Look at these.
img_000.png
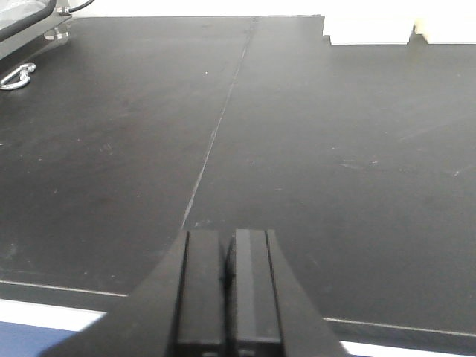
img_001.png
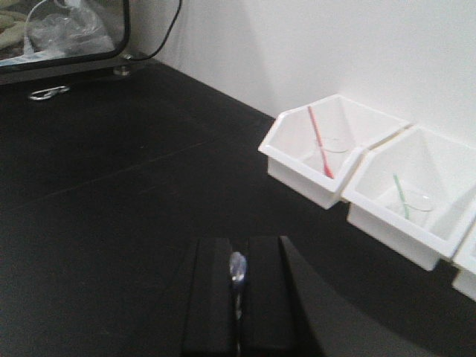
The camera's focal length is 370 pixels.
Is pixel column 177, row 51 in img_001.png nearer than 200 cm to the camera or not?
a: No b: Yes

b

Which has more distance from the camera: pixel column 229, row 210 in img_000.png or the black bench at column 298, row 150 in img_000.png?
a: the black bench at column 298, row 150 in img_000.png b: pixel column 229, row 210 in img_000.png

a

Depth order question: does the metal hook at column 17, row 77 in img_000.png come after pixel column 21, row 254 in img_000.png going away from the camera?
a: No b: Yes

b

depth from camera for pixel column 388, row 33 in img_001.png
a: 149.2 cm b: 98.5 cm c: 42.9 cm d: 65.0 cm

d

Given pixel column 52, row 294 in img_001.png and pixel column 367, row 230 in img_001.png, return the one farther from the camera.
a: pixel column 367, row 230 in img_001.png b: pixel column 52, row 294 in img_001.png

a

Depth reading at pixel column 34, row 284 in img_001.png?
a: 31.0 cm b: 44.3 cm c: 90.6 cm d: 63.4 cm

b

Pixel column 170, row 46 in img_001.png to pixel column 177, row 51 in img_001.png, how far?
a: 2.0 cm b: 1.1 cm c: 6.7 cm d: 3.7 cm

d

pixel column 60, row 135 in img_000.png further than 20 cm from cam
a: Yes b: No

a

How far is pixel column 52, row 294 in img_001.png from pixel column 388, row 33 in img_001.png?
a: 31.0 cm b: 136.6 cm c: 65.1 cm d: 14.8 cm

c

